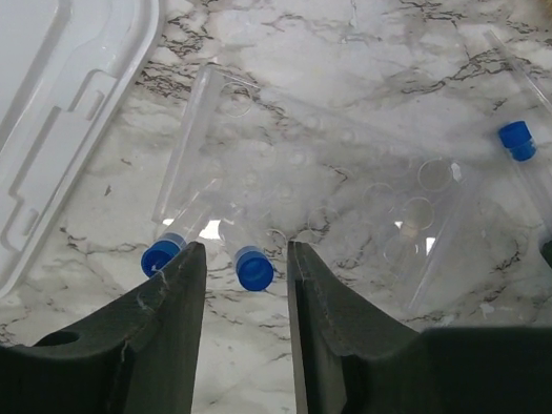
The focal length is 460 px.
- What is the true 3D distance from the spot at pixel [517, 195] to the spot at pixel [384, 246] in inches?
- Roughly 2.9 inches.
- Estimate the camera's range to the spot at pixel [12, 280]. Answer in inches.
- Roughly 9.9 inches.
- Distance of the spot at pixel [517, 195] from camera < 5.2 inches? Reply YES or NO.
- NO.
